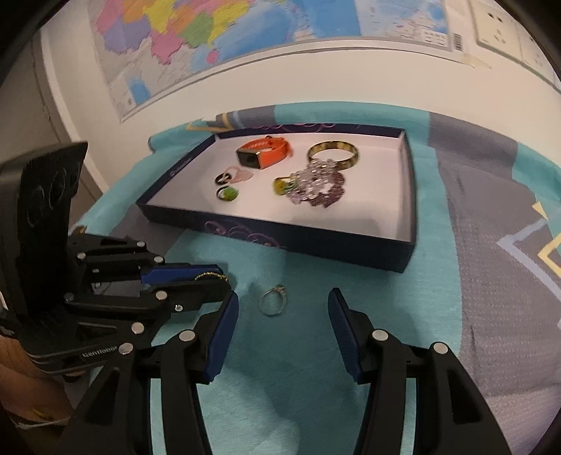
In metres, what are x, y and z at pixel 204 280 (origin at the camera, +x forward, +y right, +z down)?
(0.133, -0.051, 0.025)

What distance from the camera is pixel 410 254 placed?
112 mm

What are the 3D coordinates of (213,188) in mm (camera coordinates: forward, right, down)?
(250, -85, -66)

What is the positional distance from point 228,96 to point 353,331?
17.51 inches

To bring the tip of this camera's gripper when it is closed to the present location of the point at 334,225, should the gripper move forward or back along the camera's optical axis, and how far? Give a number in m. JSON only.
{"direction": "forward", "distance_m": 0.040}

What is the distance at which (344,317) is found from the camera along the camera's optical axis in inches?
3.49

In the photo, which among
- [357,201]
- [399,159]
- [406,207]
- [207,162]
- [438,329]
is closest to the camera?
[438,329]

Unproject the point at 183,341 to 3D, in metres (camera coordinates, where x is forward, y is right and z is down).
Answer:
(0.070, -0.038, 0.038)

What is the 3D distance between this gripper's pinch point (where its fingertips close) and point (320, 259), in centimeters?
4.2

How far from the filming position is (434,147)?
0.787 feet

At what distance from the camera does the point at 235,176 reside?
0.801 feet

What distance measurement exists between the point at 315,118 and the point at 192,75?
0.958 feet

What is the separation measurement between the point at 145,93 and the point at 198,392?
0.670 metres

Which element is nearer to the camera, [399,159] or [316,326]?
[316,326]

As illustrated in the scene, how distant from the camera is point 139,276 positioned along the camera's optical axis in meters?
0.132

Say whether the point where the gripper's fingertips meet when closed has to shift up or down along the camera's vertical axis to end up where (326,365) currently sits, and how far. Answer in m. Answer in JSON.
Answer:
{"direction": "down", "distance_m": 0.032}

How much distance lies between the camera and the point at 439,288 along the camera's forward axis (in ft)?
0.371

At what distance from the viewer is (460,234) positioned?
0.133m

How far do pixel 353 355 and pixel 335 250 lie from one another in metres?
0.078

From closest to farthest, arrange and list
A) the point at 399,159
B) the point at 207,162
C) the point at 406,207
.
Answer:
the point at 406,207, the point at 399,159, the point at 207,162

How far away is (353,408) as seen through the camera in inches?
3.28

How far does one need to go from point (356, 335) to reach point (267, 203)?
15.6 centimetres

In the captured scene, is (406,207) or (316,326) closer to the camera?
(316,326)

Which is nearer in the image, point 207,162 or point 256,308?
point 256,308

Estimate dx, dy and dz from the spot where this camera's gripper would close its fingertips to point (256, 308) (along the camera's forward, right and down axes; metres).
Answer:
(0.008, -0.018, 0.008)

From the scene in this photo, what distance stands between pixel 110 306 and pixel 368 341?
12.4 cm

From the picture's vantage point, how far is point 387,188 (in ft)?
0.608
